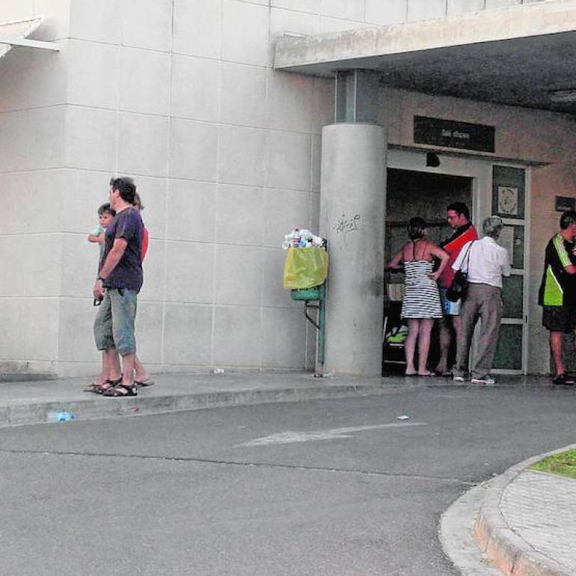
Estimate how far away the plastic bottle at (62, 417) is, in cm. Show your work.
Edge pixels: (47, 417), (74, 416)
True span ≈ 24.4 cm
Span in the image = √((74 - 47)² + (417 - 416)²) = 27 px
Focal length ≈ 1410 px
Depth = focal length × true span / span in the image = 1410 × 24.4 / 27 = 1274.2 cm
